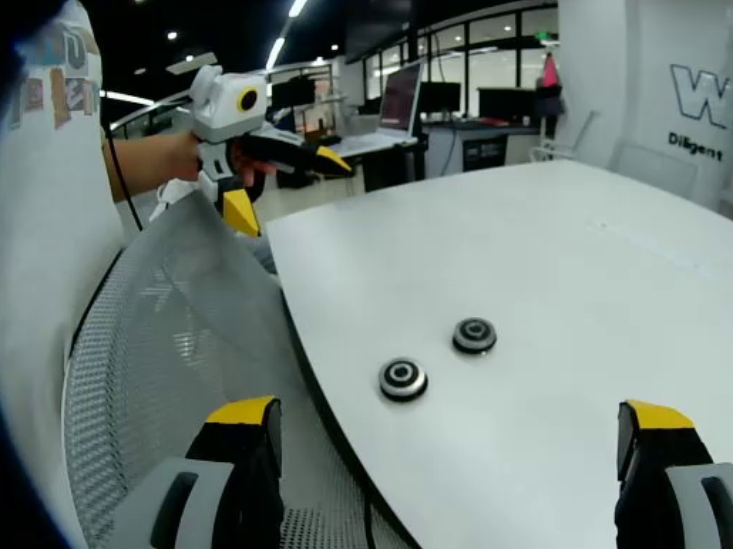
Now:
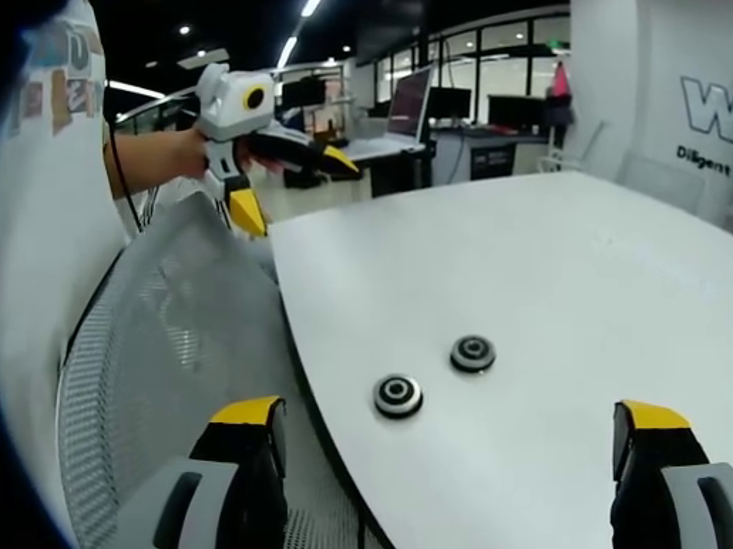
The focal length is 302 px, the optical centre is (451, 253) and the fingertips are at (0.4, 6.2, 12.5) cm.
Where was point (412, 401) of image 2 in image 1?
[417, 384]
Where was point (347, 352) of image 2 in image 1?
[350, 339]
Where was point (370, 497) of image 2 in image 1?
[380, 480]
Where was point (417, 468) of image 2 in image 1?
[425, 450]
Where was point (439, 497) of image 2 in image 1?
[447, 478]
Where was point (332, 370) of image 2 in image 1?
[336, 357]
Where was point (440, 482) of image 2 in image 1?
[448, 464]
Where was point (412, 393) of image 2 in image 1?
[416, 376]
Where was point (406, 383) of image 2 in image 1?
[410, 366]
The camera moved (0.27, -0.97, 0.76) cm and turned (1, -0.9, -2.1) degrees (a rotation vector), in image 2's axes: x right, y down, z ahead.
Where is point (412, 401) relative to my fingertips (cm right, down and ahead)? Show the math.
Match in image 1: (417, 384)
Lens distortion: too large to triangulate
Depth by eye ≈ 23.0 cm
Right of the camera ≈ -3.2 cm
Down from the camera ≈ 12.4 cm
From the fingertips = (right, down, depth) - fingertips = (-3.2, 12.4, 23.0) - (0.4, 6.2, 12.5) = (-3.6, 6.2, 10.5) cm
Between the fingers? no
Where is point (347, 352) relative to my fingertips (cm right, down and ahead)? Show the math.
Match in image 1: (350, 339)
Lens distortion: too large to triangulate
Depth by eye ≈ 29.8 cm
Right of the camera ≈ -11.1 cm
Down from the camera ≈ 10.6 cm
From the fingertips = (right, down, depth) - fingertips = (-11.1, 10.6, 29.8) - (0.4, 6.2, 12.5) = (-11.5, 4.4, 17.3) cm
Between the fingers? no
